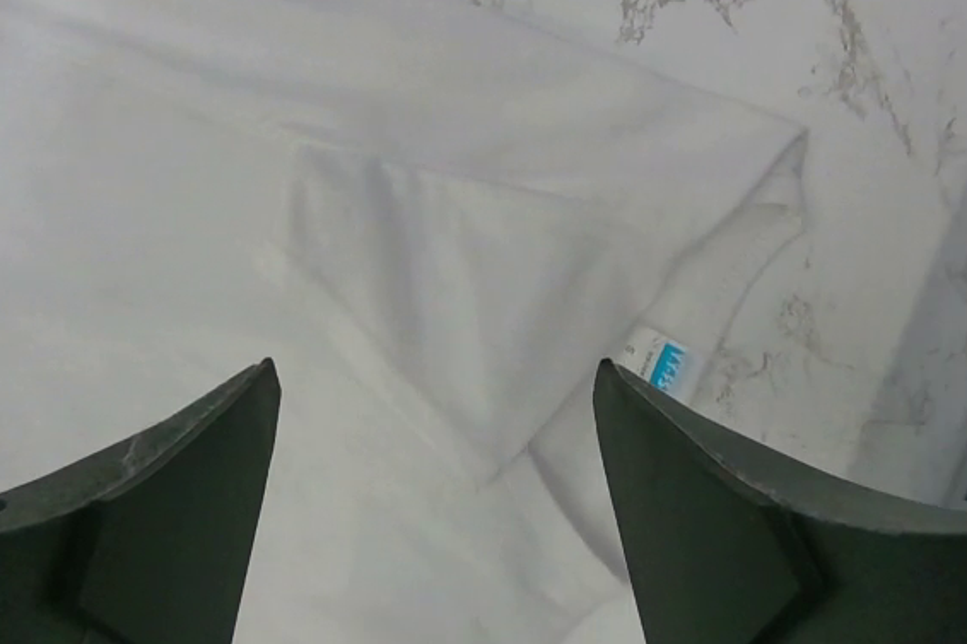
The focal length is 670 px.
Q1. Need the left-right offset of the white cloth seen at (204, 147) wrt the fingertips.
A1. Left by 11.1 centimeters.

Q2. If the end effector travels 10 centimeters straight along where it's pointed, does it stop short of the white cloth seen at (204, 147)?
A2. Yes.

